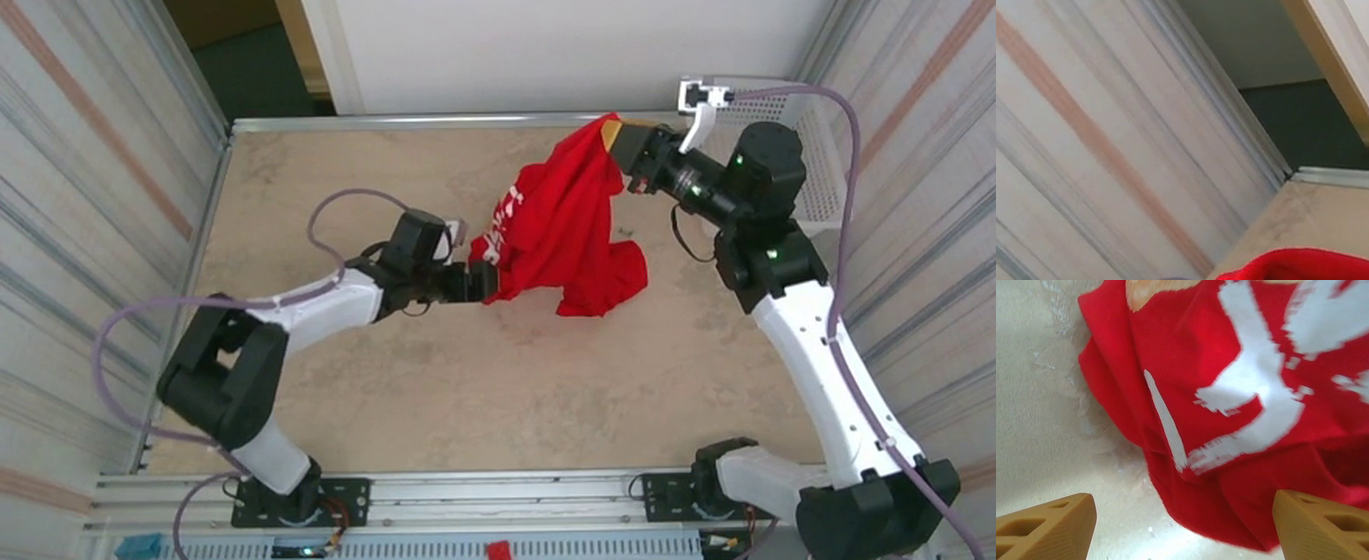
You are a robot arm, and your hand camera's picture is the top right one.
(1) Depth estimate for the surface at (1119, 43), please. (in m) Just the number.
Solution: 0.866
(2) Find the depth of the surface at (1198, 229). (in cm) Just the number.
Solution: 94.7
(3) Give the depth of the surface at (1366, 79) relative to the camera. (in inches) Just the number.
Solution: 30.1
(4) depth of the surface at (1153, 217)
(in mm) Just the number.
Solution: 904
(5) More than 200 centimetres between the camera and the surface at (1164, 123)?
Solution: no
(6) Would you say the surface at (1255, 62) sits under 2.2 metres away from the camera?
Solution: no
